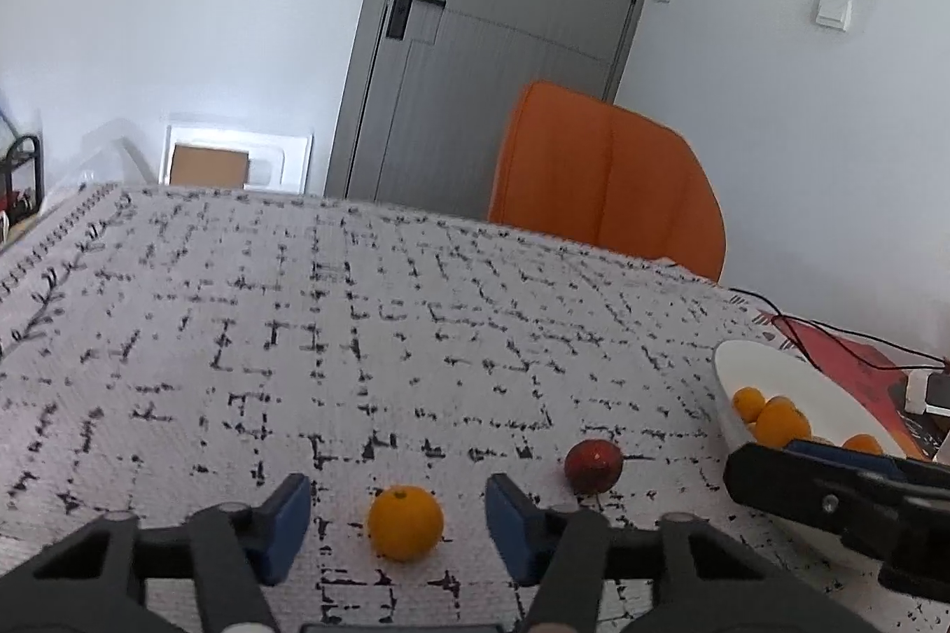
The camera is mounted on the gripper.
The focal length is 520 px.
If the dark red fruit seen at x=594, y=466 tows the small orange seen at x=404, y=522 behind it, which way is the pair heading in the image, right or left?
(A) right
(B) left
A
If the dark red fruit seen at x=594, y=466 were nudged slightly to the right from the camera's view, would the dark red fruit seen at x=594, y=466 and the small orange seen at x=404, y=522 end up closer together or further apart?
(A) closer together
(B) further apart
B
